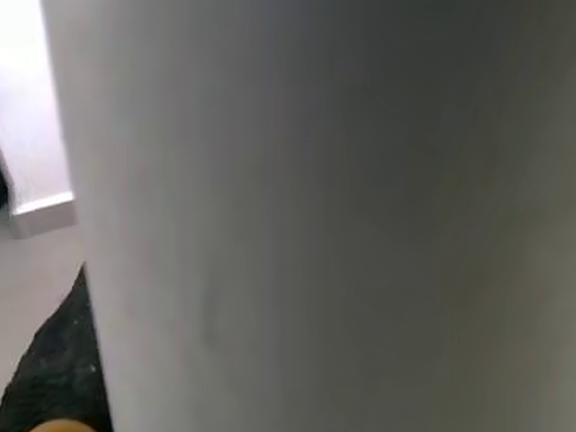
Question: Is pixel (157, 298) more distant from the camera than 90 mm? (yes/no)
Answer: No

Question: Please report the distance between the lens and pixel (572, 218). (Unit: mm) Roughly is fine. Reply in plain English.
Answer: Somewhere near 50 mm.

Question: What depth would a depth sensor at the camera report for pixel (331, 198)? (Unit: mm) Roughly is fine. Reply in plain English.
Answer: I'd say 47 mm.

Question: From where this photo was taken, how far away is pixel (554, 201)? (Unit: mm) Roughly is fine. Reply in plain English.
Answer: The depth is 49 mm.

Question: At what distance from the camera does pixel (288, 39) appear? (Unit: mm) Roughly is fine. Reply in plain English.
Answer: It's 42 mm away.

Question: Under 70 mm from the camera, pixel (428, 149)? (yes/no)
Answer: Yes

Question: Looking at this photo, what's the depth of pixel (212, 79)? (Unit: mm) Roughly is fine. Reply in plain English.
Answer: It's 45 mm away.

